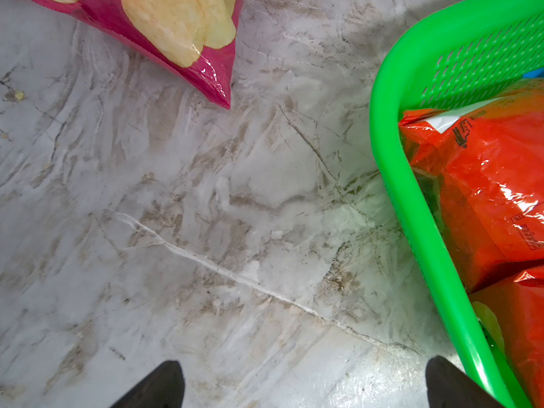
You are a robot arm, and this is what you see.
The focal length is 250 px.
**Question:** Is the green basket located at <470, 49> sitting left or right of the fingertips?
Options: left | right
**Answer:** right

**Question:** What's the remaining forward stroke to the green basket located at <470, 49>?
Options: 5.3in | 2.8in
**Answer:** 5.3in

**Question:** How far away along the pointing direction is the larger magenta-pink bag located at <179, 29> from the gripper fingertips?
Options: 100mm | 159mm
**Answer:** 159mm

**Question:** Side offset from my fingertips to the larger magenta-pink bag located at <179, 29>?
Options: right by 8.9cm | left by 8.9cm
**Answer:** left by 8.9cm

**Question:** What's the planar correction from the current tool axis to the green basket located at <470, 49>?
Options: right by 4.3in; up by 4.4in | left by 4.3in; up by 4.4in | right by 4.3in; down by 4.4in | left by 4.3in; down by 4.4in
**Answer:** right by 4.3in; up by 4.4in

